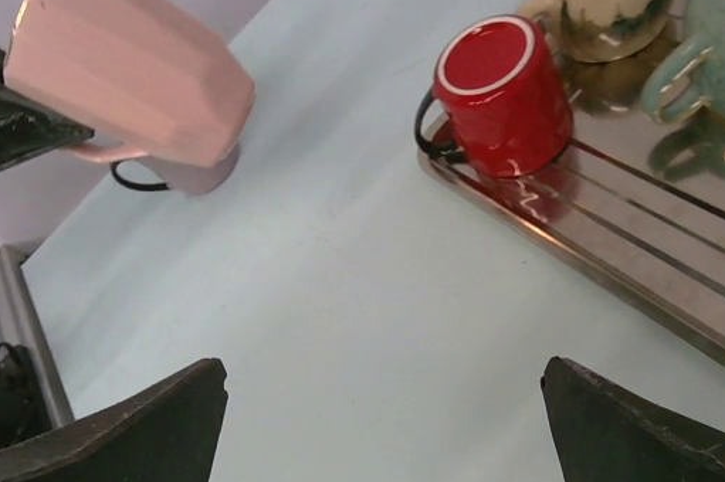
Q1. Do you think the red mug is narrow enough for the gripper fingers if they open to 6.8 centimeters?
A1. No.

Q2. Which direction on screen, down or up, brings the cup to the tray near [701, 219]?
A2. down

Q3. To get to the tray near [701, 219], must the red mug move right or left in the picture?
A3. right

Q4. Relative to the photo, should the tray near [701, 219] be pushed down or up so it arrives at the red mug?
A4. up

